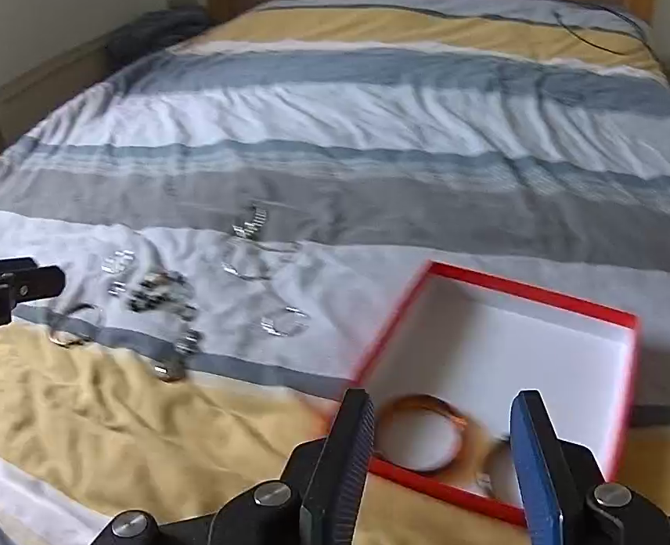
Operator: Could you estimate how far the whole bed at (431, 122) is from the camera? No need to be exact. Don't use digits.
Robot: Eighty-two centimetres.
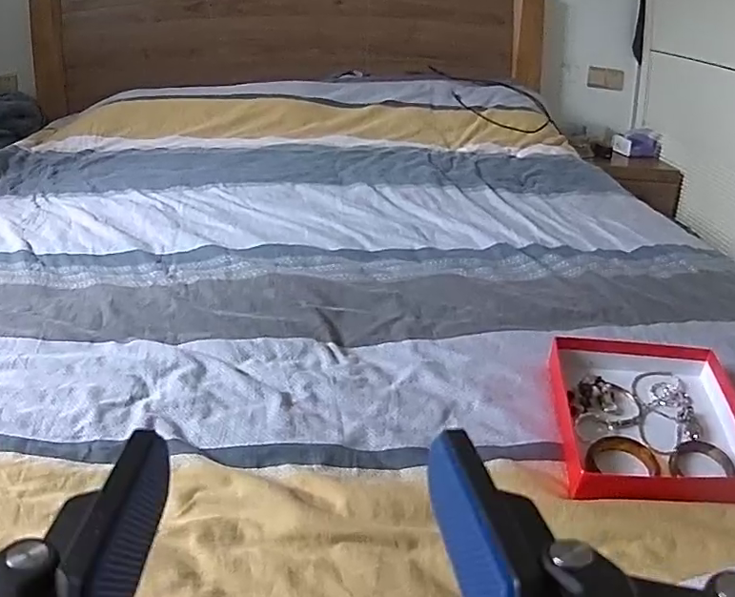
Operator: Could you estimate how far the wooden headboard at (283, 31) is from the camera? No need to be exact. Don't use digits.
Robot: One hundred eighty-four centimetres.
